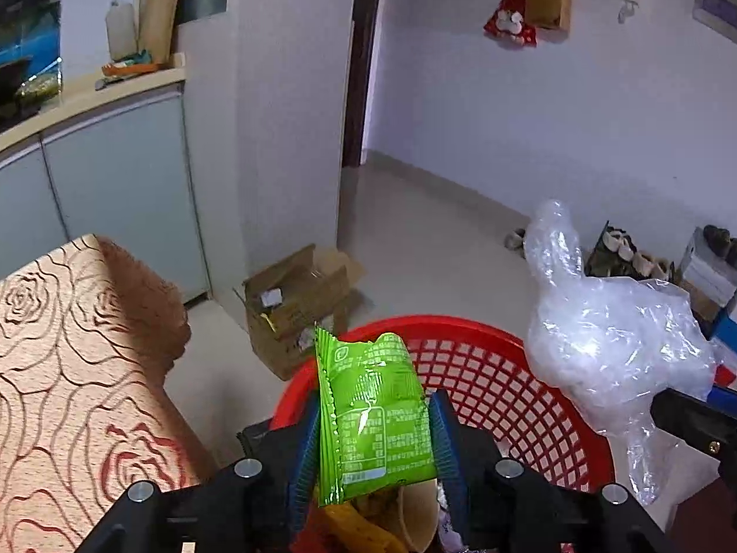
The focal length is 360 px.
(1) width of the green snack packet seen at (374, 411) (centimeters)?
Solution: 3.2
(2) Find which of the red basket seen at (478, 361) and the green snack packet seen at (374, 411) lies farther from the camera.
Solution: red basket
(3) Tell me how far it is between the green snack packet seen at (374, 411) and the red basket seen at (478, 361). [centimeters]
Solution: 17.7
